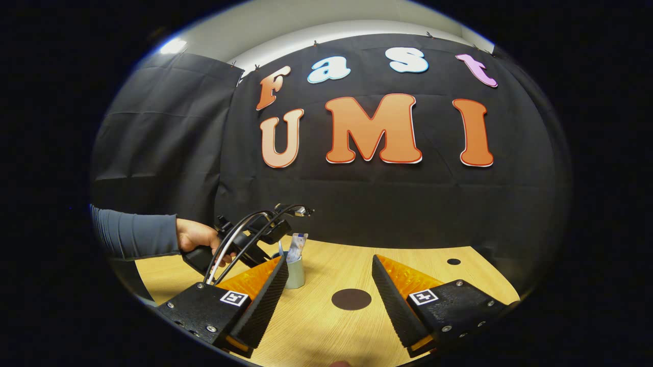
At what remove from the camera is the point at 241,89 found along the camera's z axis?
806 millimetres

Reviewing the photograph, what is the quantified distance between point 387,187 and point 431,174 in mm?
166

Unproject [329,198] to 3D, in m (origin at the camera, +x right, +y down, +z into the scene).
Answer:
(0.003, 0.045, 0.641)

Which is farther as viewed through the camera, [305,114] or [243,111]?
[243,111]

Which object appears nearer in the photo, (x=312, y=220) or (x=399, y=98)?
(x=399, y=98)

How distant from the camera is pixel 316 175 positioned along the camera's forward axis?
65.6 centimetres

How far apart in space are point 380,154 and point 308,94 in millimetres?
472

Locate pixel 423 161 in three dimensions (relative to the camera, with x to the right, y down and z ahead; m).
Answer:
(0.319, -0.104, 0.474)

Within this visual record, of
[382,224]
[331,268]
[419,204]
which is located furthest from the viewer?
[382,224]

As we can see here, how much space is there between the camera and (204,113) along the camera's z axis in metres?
0.684

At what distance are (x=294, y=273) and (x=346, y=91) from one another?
0.741 metres

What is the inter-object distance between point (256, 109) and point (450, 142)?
99.0 cm

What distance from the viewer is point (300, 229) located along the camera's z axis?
2.345ft

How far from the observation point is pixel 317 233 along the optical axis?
67.9 centimetres

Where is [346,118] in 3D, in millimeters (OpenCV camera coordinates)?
(68, -310, 573)

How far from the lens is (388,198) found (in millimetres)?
543

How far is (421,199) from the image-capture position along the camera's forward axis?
0.493 m

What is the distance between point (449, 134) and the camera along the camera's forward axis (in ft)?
1.365

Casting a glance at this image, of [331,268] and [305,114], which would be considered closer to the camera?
[331,268]

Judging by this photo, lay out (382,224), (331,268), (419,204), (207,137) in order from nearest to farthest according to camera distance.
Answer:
(331,268) → (419,204) → (382,224) → (207,137)

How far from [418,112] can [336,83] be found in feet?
1.255

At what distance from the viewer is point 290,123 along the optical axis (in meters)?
0.693

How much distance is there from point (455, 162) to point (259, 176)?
878 mm
